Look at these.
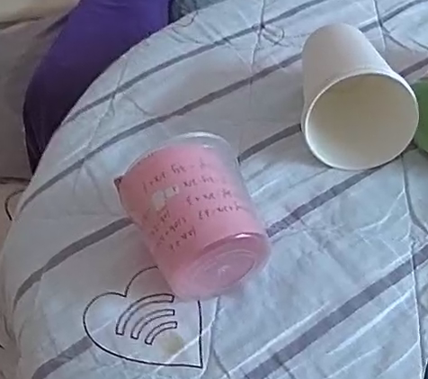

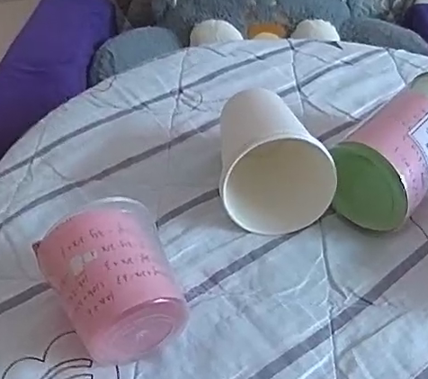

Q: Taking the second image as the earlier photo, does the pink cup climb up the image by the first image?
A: Yes.
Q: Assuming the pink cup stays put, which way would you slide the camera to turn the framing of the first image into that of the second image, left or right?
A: Right.
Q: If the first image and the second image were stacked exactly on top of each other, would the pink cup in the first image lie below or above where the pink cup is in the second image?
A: Above.
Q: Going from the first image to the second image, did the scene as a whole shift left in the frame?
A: Yes.
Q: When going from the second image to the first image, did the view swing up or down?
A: Down.
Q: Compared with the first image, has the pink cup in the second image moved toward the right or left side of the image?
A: Left.
